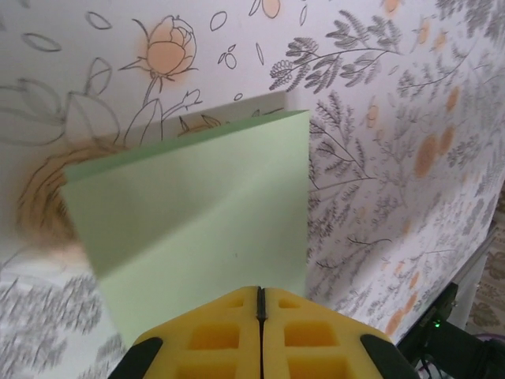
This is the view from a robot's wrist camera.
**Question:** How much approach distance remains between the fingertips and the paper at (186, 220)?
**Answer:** Looks like 2.5 centimeters.

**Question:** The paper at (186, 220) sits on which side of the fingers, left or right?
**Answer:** Left, I think.

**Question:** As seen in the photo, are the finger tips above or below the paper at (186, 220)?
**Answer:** In the photo, the finger tips are below the paper at (186, 220).

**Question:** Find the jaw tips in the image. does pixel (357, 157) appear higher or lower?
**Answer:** In the image, pixel (357, 157) appears higher than the jaw tips.

